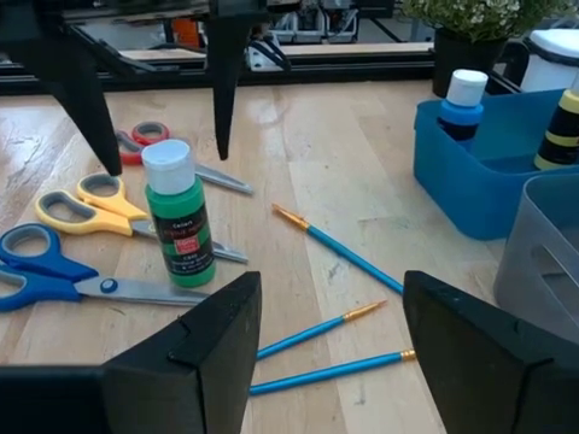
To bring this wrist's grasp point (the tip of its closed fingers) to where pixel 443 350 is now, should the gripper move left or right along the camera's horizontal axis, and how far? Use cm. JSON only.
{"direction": "right", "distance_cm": 2.1}

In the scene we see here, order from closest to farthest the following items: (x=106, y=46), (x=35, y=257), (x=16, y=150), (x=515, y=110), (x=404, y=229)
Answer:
(x=35, y=257)
(x=404, y=229)
(x=515, y=110)
(x=16, y=150)
(x=106, y=46)

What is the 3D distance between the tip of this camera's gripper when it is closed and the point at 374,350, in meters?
0.143

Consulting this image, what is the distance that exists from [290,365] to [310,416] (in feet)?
0.101

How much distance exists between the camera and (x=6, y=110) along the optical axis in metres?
0.495

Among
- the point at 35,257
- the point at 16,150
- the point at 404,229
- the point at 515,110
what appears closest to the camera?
the point at 35,257

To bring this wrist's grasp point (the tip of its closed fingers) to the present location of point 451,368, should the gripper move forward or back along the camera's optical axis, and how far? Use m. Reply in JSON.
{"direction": "back", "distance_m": 0.029}

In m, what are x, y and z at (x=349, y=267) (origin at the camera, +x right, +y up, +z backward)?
(0.044, -0.037, -0.285)

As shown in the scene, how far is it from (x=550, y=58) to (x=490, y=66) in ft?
4.765

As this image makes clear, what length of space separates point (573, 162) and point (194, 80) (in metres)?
0.459

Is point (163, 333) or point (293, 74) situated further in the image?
point (293, 74)

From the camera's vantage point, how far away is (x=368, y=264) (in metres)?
0.280

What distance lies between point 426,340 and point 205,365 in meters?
0.054

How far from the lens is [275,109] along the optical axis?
500 mm

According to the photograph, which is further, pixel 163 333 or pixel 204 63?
pixel 204 63

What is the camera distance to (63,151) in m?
0.416

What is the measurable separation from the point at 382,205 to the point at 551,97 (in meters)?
0.202

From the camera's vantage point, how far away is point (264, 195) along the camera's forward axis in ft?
1.160

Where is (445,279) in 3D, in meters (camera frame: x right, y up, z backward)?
(0.111, -0.044, -0.276)

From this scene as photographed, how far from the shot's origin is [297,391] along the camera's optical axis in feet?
0.699

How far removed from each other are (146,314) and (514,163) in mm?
371

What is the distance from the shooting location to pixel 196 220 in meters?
0.237

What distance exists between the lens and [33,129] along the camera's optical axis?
0.455 metres

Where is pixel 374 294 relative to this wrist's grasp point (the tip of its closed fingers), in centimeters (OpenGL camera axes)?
(4.6, -3.3, -15.6)

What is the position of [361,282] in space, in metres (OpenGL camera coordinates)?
(0.051, -0.046, -0.274)

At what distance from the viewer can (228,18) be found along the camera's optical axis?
18.6cm
